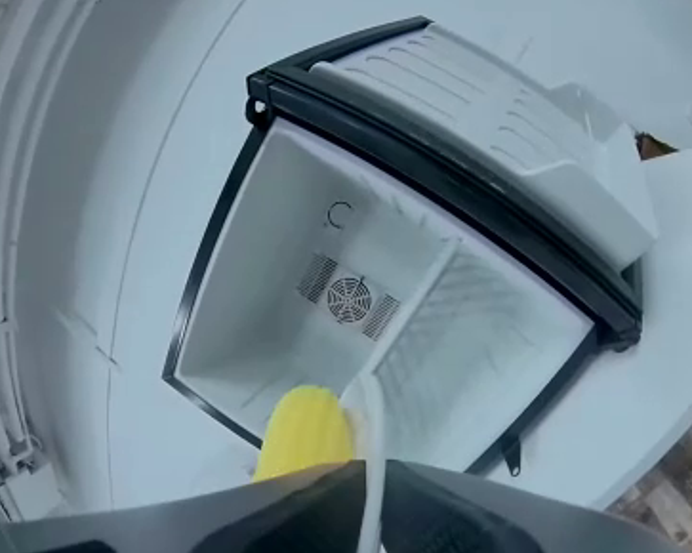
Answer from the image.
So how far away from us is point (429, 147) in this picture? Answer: 231 mm.
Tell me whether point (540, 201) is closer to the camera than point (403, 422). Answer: Yes.
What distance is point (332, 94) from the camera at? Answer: 246 mm.
